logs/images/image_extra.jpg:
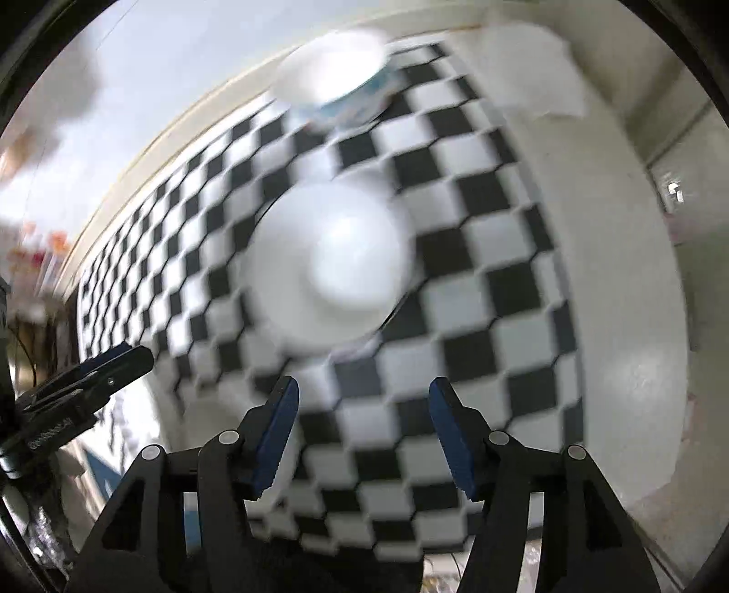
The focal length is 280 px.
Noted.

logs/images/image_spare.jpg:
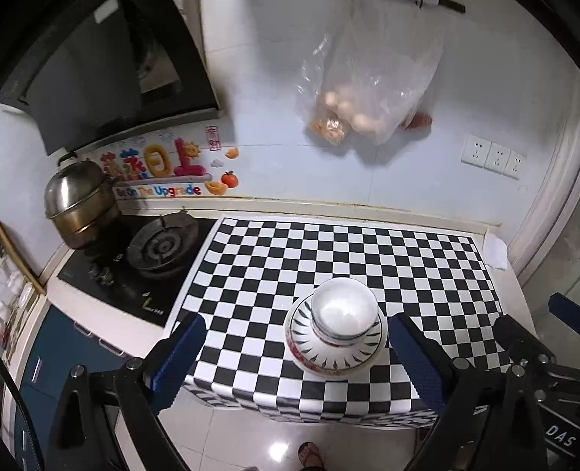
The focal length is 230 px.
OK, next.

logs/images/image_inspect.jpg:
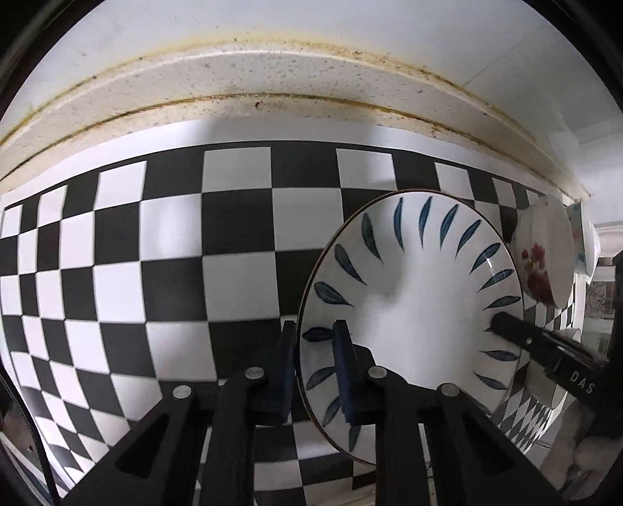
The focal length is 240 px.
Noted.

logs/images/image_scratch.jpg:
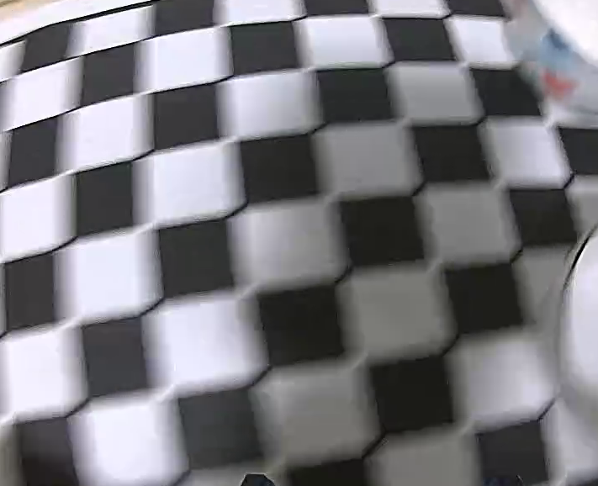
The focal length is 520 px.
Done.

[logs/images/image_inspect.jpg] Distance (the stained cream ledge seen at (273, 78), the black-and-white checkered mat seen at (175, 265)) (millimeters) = 137
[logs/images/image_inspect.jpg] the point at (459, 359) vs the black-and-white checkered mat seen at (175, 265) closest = black-and-white checkered mat seen at (175, 265)
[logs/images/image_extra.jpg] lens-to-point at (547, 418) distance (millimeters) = 159
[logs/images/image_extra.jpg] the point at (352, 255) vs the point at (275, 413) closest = point at (275, 413)
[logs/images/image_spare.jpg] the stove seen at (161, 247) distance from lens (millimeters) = 623
